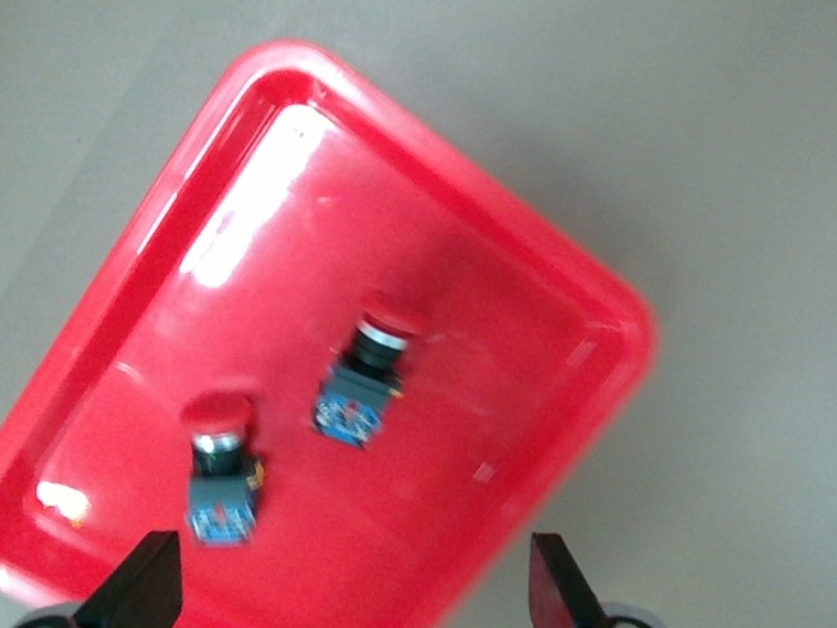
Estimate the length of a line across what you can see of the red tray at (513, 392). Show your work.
Actual size ≈ 26.4 cm
Edges: (98, 271), (483, 572)
Size in the image = sqrt((483 - 98)^2 + (572 - 271)^2) = 489 px
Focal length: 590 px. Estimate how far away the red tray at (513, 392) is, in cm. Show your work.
Depth = focal length * actual size / size in the image = 590 * 26.4 / 489 = 31.9 cm
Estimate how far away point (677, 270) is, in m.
0.332
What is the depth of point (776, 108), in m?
0.315
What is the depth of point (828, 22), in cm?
30.6
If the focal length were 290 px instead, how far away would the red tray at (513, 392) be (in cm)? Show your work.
Depth = focal length * actual size / size in the image = 290 * 26.4 / 489 = 15.7 cm
